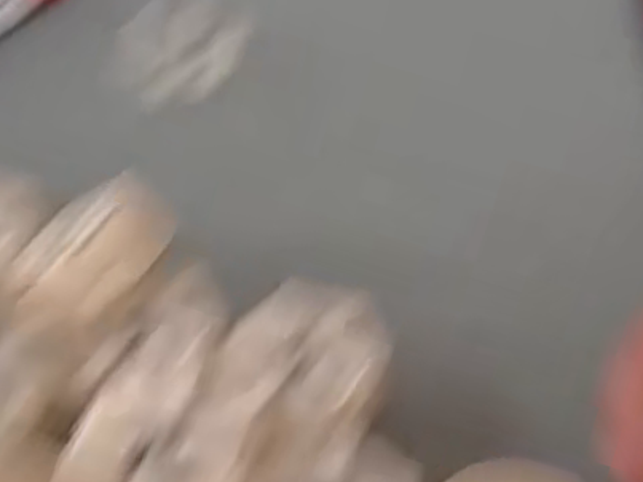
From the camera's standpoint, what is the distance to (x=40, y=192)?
1.431ft

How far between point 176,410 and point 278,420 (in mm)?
41

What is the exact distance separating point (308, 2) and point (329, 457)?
0.328 m

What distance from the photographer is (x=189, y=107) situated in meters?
0.510

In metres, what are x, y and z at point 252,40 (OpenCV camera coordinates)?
(-0.036, -0.102, 0.532)

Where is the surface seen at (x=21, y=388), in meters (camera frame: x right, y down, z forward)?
(-0.114, 0.056, 0.368)

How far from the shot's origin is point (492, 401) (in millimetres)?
399

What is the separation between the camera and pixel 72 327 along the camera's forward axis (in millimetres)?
380

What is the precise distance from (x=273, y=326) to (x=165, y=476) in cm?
9.0

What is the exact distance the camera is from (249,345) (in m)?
0.376

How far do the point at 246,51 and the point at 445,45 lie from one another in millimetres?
137

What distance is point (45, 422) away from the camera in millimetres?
364

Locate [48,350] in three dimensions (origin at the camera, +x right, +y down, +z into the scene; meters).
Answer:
(-0.105, 0.043, 0.375)

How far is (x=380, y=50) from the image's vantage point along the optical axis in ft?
1.995

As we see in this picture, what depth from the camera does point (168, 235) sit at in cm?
39.3

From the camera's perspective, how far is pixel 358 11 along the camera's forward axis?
59.7 cm
